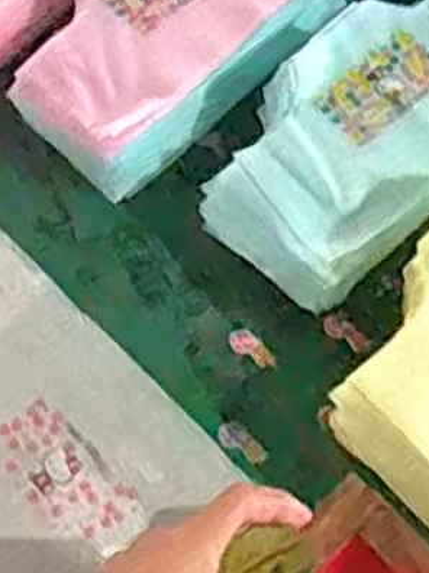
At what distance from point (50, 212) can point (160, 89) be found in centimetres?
11.6

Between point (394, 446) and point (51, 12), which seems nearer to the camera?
point (394, 446)

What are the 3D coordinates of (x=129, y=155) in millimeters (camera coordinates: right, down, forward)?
(-59, -91, 699)

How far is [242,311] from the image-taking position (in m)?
0.678

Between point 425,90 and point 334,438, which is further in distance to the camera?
point 425,90

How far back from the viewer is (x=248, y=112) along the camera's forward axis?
736 millimetres

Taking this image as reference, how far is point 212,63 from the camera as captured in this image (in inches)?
28.49

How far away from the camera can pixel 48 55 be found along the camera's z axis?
72.1cm

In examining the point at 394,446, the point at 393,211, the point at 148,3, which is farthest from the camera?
the point at 148,3

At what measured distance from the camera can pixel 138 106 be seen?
0.700 metres

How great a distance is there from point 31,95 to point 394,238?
27.3 cm

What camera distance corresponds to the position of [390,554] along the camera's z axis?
1.778 feet

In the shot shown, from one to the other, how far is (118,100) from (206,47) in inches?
3.23

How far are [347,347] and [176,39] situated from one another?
10.22 inches

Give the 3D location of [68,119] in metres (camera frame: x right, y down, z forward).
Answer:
(-0.100, -0.115, 0.690)

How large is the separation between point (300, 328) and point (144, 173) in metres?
0.158

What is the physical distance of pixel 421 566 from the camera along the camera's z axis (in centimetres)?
53.7

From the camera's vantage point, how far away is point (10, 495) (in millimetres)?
624

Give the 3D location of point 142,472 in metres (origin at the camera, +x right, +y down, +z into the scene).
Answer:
(-0.044, 0.113, 0.628)

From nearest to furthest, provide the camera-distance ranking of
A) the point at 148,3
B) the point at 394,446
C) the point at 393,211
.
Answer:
the point at 394,446 < the point at 393,211 < the point at 148,3

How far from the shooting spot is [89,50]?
716 mm

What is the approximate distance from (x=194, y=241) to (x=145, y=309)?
0.061 meters

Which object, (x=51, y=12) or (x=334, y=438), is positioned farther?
(x=51, y=12)
